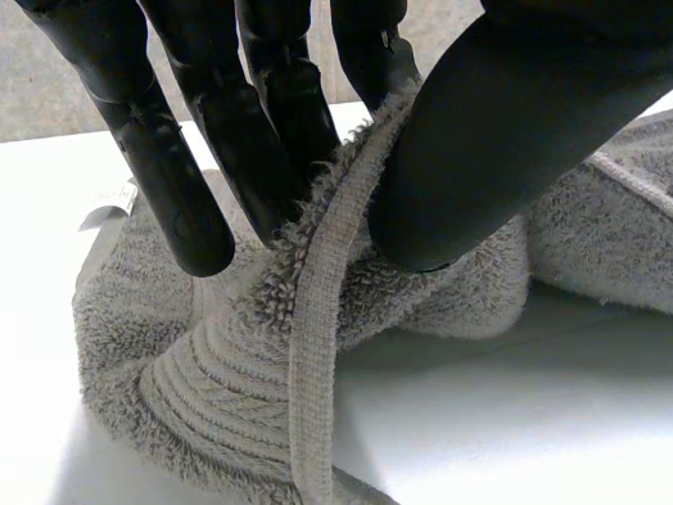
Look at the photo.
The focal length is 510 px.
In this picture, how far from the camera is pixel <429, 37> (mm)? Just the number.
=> 704
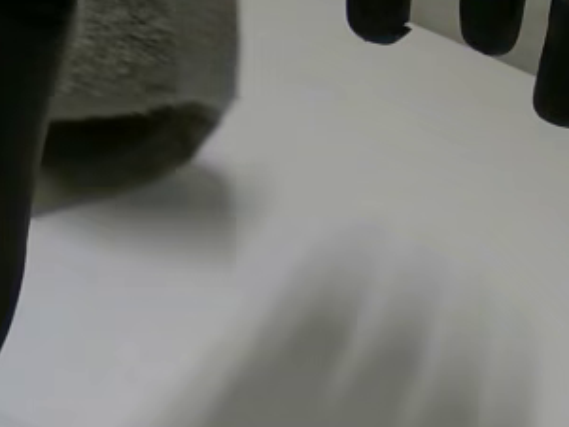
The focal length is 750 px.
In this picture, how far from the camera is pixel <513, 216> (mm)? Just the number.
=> 376
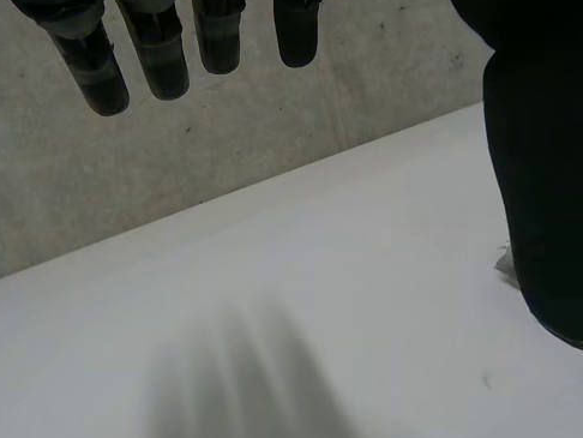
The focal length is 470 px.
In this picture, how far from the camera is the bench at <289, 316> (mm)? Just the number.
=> 312
